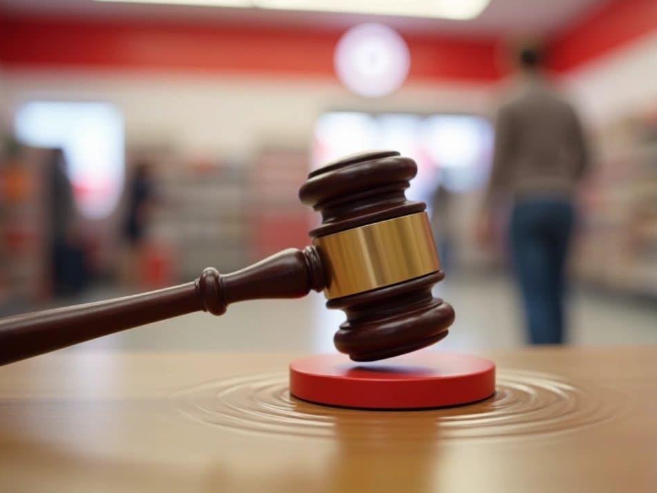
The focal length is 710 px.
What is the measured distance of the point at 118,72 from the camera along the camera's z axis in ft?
32.5

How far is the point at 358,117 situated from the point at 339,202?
10.0 meters

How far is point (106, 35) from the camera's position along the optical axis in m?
9.83

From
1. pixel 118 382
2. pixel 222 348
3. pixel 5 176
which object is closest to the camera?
pixel 118 382

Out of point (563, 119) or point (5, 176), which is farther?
point (5, 176)

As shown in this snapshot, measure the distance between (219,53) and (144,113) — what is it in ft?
4.33

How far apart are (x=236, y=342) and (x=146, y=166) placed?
5156 millimetres

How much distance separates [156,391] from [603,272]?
8.27 metres

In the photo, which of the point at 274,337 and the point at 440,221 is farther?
the point at 440,221

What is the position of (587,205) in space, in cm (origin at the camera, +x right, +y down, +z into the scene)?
(329, -53, 884)

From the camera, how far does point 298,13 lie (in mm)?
9311

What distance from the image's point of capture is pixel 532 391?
660 mm

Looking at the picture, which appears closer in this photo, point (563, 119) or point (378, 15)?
point (563, 119)

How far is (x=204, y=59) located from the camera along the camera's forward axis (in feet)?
32.7

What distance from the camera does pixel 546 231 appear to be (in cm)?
324

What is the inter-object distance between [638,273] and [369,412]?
7.37 m

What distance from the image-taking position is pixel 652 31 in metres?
7.52

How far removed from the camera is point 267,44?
10.0m

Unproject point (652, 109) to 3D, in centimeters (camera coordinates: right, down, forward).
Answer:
(336, -142, 715)

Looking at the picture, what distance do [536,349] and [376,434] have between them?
0.49 metres

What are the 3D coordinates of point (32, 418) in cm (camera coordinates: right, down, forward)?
(-23, 13, 57)

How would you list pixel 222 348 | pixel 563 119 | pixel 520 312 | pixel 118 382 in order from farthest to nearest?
pixel 520 312 → pixel 222 348 → pixel 563 119 → pixel 118 382

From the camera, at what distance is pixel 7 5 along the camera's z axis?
9.26 m
